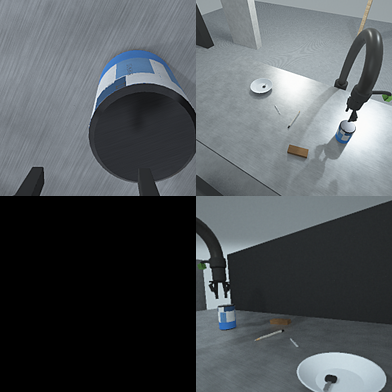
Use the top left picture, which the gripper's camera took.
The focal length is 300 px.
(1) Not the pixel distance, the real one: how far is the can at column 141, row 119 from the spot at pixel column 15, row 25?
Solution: Somewhere around 165 mm.
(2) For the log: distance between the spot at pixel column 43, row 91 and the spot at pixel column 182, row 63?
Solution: I get 142 mm.
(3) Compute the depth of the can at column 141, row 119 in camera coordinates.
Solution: Maybe 188 mm.
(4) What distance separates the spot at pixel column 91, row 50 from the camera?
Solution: About 286 mm from the camera.
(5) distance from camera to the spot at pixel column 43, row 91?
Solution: About 305 mm from the camera.
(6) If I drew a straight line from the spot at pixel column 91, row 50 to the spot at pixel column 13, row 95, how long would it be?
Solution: Around 94 mm.
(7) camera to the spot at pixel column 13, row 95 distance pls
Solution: The spot at pixel column 13, row 95 sits about 310 mm away.
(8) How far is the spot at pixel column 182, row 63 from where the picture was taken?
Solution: Close to 284 mm.
